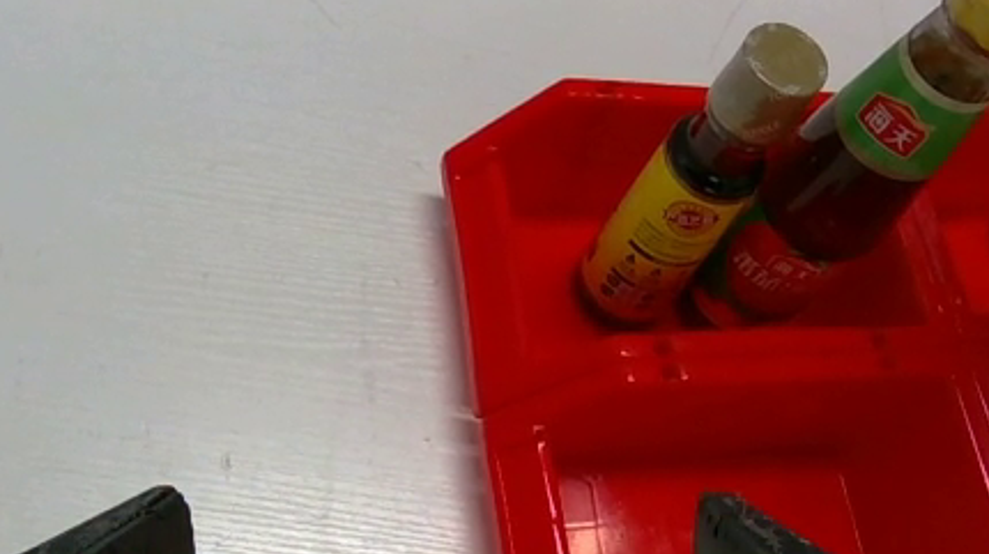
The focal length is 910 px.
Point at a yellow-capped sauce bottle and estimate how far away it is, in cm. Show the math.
Pixel: (700, 180)
Opposite edges: (664, 148), (745, 204)
Apparent span = √((745 - 664)² + (204 - 148)²) = 98 px
True span ≈ 3.5 cm
Distance from the camera = focal length × true span / apparent span = 910 × 3.5 / 98 = 32.5 cm
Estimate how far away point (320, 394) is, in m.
0.366
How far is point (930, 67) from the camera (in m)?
0.268
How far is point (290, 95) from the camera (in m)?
0.415
